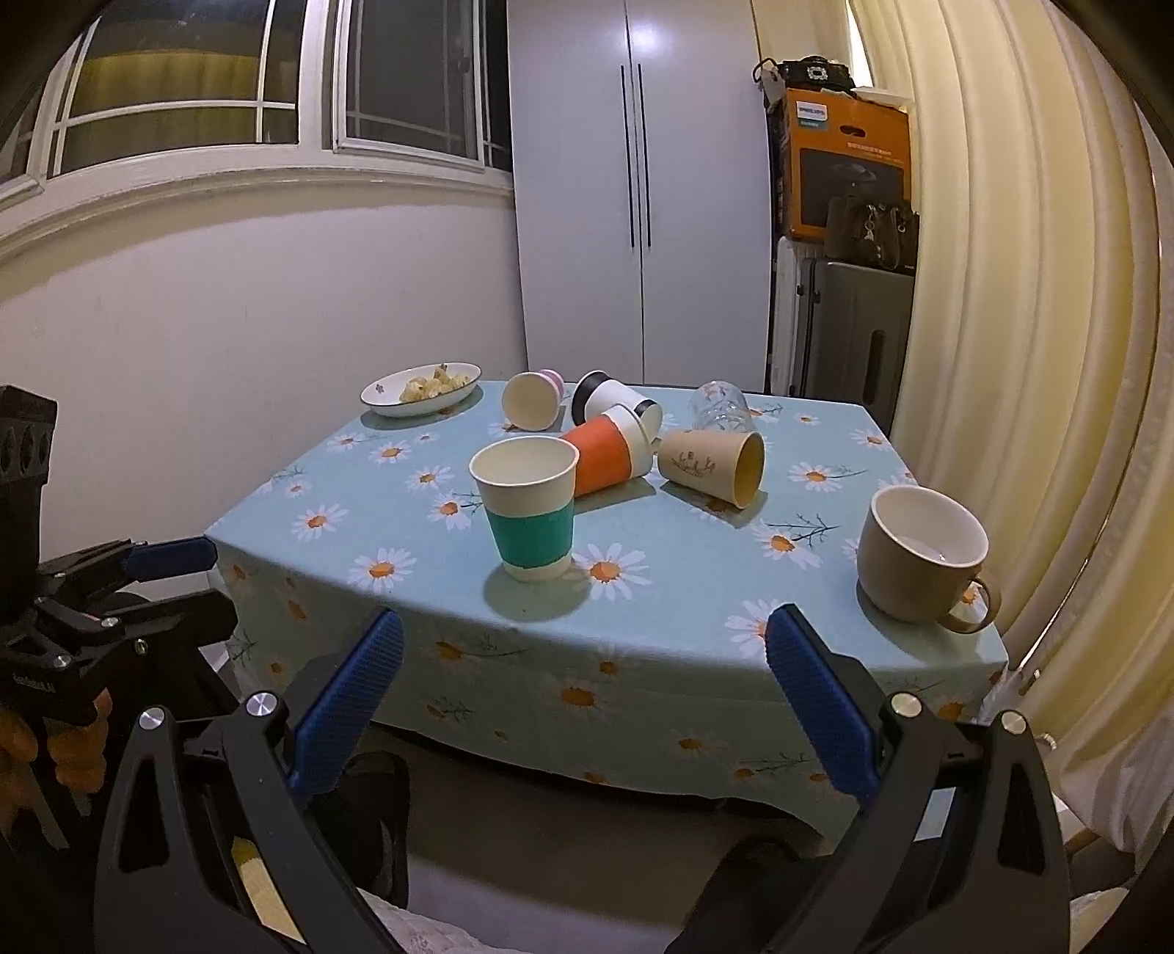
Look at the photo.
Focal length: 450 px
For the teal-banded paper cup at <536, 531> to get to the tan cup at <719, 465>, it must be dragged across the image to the right.
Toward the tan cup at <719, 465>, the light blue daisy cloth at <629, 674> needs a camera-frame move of 8.6 cm to the right, 14.3 cm up and 9.4 cm forward.
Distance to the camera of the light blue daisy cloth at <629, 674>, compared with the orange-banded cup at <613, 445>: closer.
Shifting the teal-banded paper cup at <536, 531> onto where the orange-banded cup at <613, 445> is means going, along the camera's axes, 6.0 cm to the right, 6.8 cm up and 10.5 cm forward.
